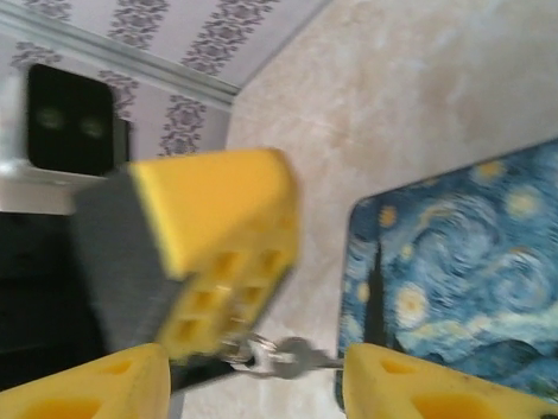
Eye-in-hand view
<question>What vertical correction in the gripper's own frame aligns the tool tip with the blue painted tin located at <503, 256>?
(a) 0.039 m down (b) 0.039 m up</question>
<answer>(a) 0.039 m down</answer>
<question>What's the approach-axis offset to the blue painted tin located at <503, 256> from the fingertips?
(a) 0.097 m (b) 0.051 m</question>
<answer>(a) 0.097 m</answer>
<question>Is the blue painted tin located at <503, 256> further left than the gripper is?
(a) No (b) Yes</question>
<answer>(a) No</answer>
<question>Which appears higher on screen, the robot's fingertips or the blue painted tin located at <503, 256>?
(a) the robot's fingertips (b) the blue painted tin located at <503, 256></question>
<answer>(b) the blue painted tin located at <503, 256></answer>
